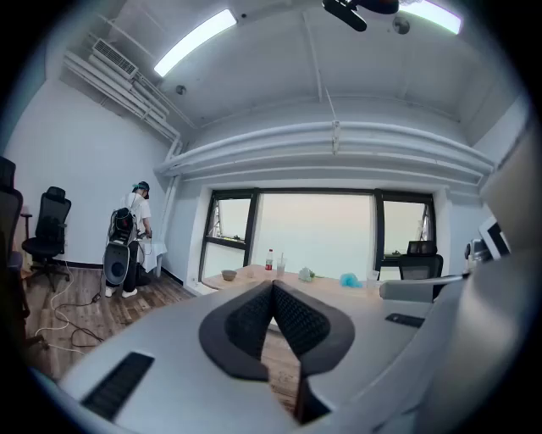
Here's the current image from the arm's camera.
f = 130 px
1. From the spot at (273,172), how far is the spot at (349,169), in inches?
Close to 35.8 in.
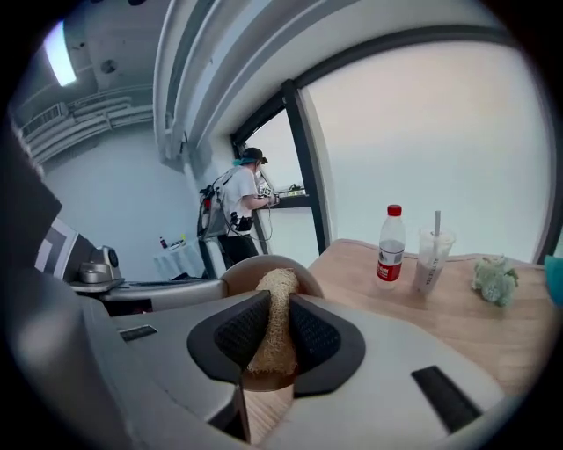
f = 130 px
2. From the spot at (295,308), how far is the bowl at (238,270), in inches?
Close to 2.7 in.
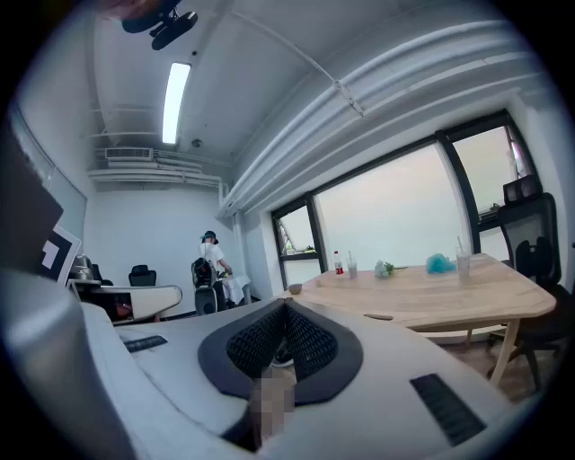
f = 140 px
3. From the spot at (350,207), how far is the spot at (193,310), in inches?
Close to 124.1 in.
